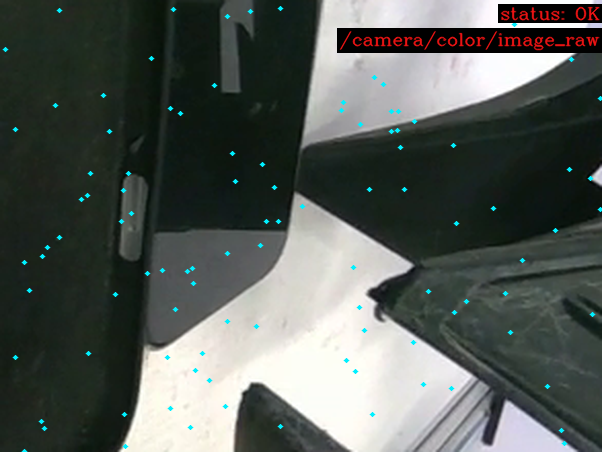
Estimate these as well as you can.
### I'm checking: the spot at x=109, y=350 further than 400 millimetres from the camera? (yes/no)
No

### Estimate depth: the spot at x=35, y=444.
160 millimetres

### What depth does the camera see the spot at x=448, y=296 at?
192 millimetres

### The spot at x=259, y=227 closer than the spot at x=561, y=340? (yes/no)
No

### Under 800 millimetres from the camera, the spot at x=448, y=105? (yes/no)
Yes

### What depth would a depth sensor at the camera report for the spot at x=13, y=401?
147 millimetres

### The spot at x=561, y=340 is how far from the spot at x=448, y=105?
209 millimetres

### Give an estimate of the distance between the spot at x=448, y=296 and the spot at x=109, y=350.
70 millimetres

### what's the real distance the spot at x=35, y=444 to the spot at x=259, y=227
101 millimetres

